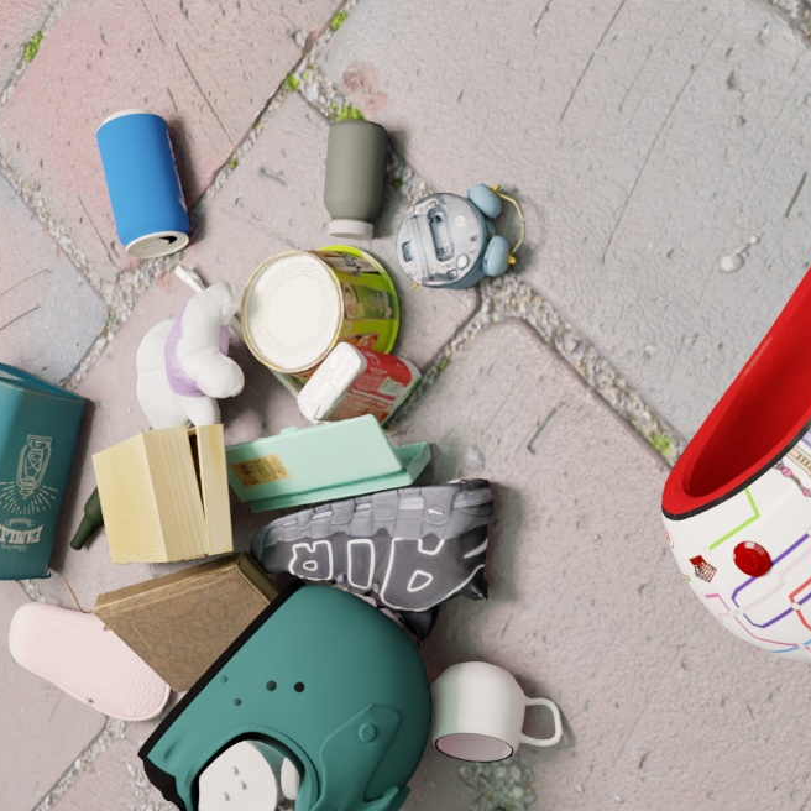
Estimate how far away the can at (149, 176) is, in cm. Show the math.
Edge pixels: (127, 111), (160, 256)
Actual size across the line of sight ≈ 16.3 cm
Size in the image = √((160 − 127)² + (256 − 111)²) = 149 px
Focal length ≈ 1130 px
Depth = focal length × actual size ÷ size in the image = 1130 × 16.3 ÷ 149 = 123.6 cm
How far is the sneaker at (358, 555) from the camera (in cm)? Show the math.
Edge pixels: (251, 553), (493, 520)
Actual size across the line of sight ≈ 23.4 cm
Size in the image = √((493 − 251)² + (553 − 520)²) = 244 px
Depth = focal length × actual size ÷ size in the image = 1130 × 23.4 ÷ 244 = 108.4 cm
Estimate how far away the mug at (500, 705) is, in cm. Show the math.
Edge pixels: (432, 716), (562, 716)
Actual size across the line of sight ≈ 11.9 cm
Size in the image = 562 − 432 = 130 px
Depth = focal length × actual size ÷ size in the image = 1130 × 11.9 ÷ 130 = 103.4 cm
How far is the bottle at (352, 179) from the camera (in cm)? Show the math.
Edge pixels: (360, 119), (349, 239)
Actual size across the line of sight ≈ 11.8 cm
Size in the image = √((360 − 349)² + (239 − 119)²) = 121 px
Depth = focal length × actual size ÷ size in the image = 1130 × 11.8 ÷ 121 = 110.2 cm
